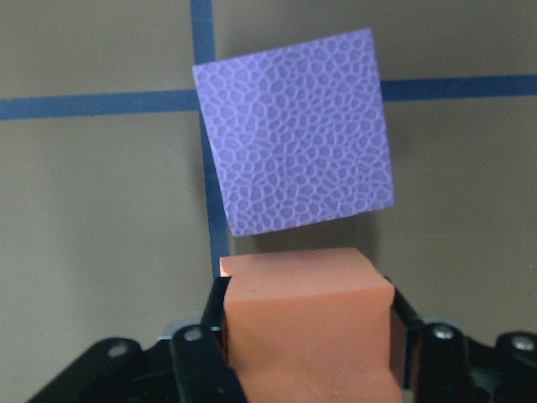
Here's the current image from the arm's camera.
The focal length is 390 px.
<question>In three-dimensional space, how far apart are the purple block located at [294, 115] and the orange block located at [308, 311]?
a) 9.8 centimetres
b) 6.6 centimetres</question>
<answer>b</answer>
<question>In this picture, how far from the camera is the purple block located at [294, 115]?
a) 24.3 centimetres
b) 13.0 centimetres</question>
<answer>b</answer>
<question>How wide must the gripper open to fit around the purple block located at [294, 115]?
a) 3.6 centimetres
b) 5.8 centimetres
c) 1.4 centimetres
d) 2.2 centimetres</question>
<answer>b</answer>
